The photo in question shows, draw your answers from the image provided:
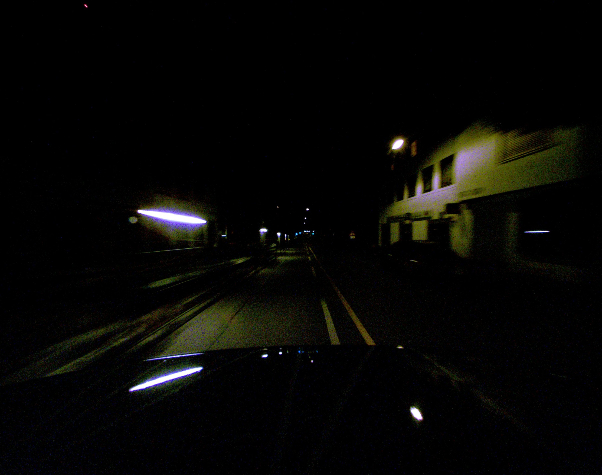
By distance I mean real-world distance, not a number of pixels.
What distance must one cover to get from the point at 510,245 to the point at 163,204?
22893mm

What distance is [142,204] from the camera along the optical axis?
1608cm

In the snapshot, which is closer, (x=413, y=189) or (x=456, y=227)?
(x=456, y=227)

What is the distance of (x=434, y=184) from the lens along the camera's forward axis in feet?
42.5

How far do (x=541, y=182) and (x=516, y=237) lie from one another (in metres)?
2.25

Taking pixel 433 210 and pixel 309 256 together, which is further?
pixel 309 256

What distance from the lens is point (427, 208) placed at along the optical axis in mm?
13730

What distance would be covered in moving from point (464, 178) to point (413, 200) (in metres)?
5.58

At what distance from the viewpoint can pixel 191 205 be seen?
23066 mm

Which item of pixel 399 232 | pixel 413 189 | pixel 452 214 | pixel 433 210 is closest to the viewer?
pixel 452 214

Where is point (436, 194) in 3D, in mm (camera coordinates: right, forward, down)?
(8138, 12802, -2720)

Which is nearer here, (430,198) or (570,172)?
(570,172)

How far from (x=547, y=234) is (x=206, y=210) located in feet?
92.8

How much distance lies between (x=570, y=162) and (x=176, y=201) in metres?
24.4

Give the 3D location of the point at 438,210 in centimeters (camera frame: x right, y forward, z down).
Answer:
(815, 1261, -174)

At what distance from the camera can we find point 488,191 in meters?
8.64

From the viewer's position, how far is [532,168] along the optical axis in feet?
22.8

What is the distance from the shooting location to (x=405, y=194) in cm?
1680

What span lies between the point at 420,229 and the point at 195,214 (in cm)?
2230

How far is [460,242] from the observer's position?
1093 cm

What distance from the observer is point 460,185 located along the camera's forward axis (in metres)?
10.2

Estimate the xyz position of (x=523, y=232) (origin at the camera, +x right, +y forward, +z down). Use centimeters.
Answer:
(824, 785, -27)

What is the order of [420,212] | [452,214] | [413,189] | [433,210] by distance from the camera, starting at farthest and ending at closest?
[413,189], [420,212], [433,210], [452,214]
